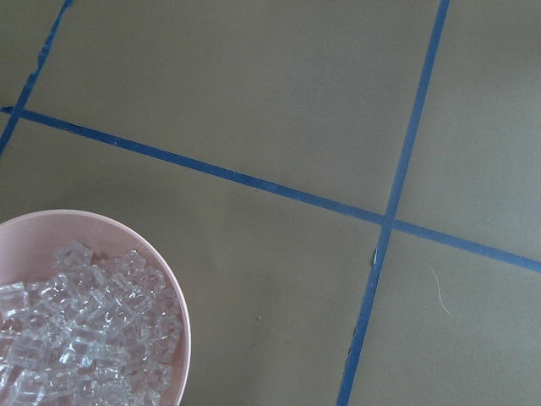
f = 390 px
Find the distance between the point at 48,131 and the camera.
(A) 41cm (B) 14cm (C) 20cm (D) 29cm
A
Guess how far the point at 466,346 is from the lens.
(A) 23cm (B) 36cm (C) 57cm
B
how far apart the point at 265,193 and the point at 199,225
(A) 13cm (B) 7cm
B
What's the depth to the point at 199,225?
(A) 63cm (B) 24cm (C) 39cm
C
Tell me the distance from the camera to the point at 265,193.
(A) 39cm (B) 18cm
A
need distance the point at 428,375 to the point at 466,346
(A) 2cm (B) 5cm (C) 1cm (D) 3cm
B
The point at 48,131 is how far from the point at 418,268?
(A) 40cm (B) 140cm (C) 75cm (D) 21cm
A
